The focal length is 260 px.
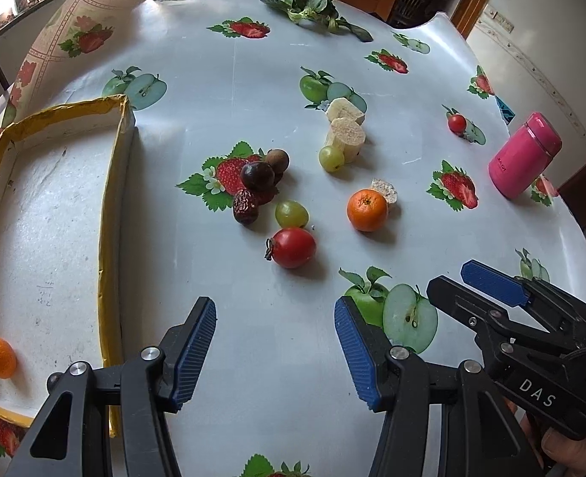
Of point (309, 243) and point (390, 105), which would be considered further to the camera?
point (390, 105)

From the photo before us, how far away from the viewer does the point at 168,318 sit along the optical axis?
16.5 centimetres

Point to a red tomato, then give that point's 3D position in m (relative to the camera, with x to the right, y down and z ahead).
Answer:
(293, 247), at (0.000, 0.006, 0.182)

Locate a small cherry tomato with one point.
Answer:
(456, 122)

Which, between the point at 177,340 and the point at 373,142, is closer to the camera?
the point at 177,340

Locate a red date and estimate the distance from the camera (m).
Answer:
(246, 206), 0.195 m

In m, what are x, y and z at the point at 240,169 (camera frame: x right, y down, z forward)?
(-0.043, -0.057, 0.211)

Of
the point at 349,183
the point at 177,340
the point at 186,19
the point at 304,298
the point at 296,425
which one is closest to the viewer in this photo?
the point at 177,340

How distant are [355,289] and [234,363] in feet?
0.348

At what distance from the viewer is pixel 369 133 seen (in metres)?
0.286

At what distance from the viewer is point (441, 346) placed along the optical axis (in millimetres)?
187

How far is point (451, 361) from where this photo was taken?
0.599ft

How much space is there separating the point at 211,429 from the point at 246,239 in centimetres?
14.5

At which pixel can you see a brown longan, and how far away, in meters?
(277, 160), 0.220 meters

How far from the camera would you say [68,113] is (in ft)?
0.589

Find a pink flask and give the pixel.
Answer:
(524, 155)

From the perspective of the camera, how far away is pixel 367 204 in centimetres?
20.6

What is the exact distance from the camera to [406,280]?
21.1 cm

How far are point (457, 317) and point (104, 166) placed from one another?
0.995 ft

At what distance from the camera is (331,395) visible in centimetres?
16.0

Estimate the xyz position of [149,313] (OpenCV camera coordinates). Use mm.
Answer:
(-102, 55, 163)

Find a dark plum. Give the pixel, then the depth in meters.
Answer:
[257,175], 0.207 meters

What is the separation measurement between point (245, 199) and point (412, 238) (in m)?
0.157
